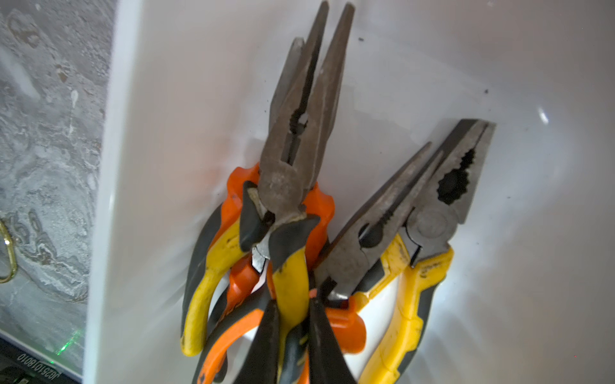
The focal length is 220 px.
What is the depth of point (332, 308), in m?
0.093
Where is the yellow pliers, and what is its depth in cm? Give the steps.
Pixel: (391, 242)
Endpoints: (348, 223), (450, 263)
Size in pixels = sqrt((450 - 348)^2 + (263 - 223)^2) = 110 px
True size ≈ 5.0 cm
Distance = focal length * true size / size in pixels = 220 * 5.0 / 110 = 10.0 cm
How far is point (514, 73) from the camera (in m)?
0.087
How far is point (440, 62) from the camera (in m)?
0.090
